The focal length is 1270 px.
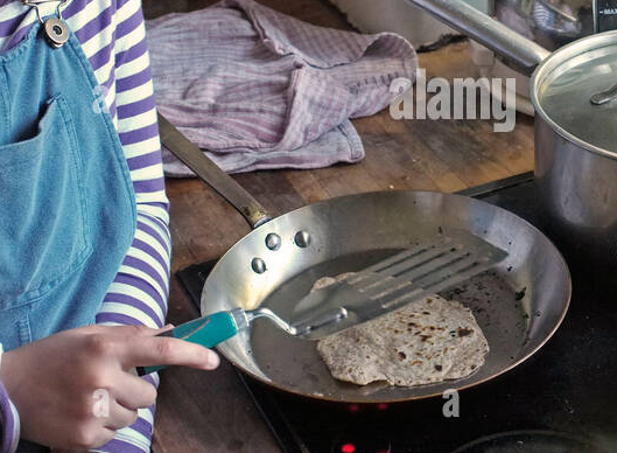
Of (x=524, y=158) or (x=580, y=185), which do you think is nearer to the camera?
(x=580, y=185)

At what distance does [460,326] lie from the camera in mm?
955

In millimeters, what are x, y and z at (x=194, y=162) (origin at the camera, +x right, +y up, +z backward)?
(-98, 55, -1118)

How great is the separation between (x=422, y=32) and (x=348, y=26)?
105 mm

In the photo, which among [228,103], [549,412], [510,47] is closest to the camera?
[549,412]

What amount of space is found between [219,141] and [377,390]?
0.39 meters

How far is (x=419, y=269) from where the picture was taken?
3.33 ft

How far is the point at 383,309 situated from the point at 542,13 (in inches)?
14.1

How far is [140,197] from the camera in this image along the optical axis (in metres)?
1.09

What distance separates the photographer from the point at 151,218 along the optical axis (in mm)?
1074

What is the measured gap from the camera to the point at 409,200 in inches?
42.2

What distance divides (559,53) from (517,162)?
0.17 metres

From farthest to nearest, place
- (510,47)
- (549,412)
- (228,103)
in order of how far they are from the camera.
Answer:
1. (228,103)
2. (510,47)
3. (549,412)

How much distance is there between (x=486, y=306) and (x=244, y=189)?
0.27 m

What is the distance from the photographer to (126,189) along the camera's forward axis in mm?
1022

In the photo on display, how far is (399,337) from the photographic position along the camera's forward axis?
0.95 meters

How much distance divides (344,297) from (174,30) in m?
0.50

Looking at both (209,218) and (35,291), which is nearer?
(35,291)

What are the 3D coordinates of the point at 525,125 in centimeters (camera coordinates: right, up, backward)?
(21, 10, -122)

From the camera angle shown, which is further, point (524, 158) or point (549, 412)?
point (524, 158)

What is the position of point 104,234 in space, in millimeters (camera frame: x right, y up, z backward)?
(-158, -5, -1021)

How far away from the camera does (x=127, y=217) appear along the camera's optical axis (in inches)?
40.3

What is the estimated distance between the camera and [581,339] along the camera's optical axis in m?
0.92
